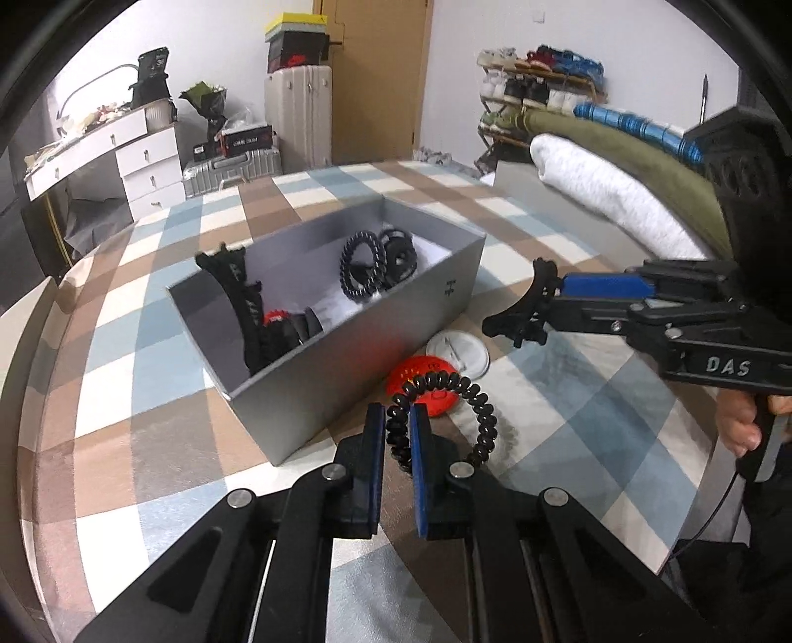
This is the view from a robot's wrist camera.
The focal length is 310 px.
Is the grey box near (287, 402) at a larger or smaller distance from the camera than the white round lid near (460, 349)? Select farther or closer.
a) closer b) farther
a
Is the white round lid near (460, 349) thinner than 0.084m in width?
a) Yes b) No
a
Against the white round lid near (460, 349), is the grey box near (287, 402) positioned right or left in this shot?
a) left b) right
a
